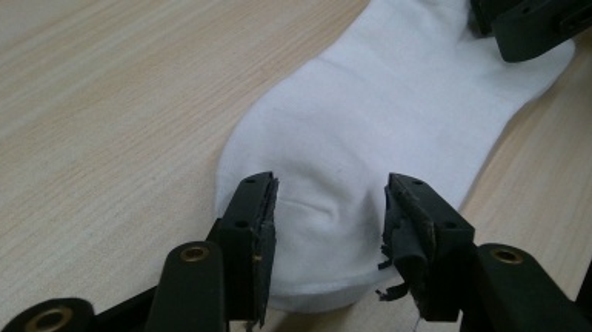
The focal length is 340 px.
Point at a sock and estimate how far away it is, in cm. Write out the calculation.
Pixel: (362, 129)
Endpoints: (306, 63), (459, 209)
Apparent span = sqrt((459 - 306)^2 + (209 - 63)^2) = 211 px
True span: about 7.9 cm
Depth = focal length * true span / apparent span = 340 * 7.9 / 211 = 12.7 cm
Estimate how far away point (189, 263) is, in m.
0.06
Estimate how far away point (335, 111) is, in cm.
12.1
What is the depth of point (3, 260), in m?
0.10
